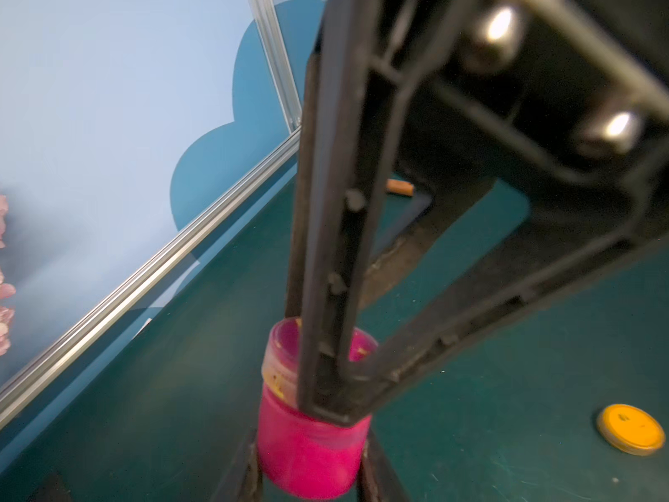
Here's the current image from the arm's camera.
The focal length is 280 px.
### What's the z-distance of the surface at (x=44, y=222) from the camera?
Maybe 351 mm.

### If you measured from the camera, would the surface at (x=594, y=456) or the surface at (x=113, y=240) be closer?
The surface at (x=594, y=456).

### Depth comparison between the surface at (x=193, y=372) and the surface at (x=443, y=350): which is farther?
I think the surface at (x=193, y=372).

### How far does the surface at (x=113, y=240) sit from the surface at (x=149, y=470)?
That's roughly 326 mm.

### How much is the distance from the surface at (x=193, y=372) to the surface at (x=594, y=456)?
About 423 mm, straight-line.

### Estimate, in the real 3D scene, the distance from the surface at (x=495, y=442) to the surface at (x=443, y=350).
Roughly 258 mm in a straight line.

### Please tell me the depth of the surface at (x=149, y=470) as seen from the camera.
278 mm from the camera.

